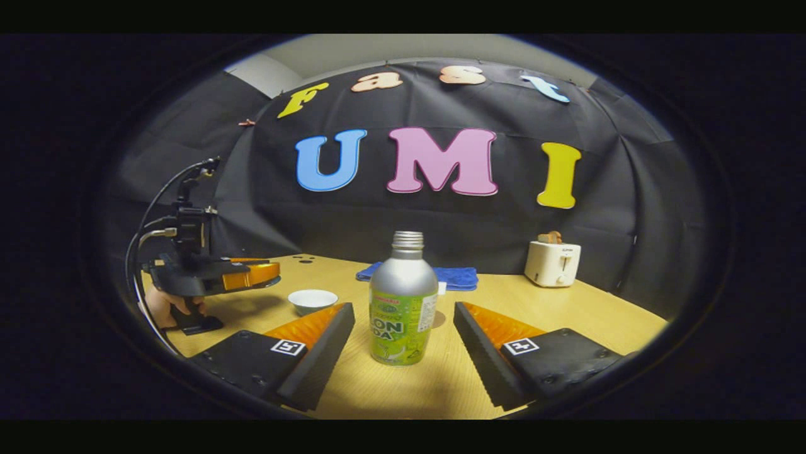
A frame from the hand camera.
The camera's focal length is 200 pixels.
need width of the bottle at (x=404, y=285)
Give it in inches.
From the image, the width of the bottle at (x=404, y=285) is estimated at 2.4 in.
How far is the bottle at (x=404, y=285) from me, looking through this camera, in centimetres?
The bottle at (x=404, y=285) sits 16.1 cm from the camera.
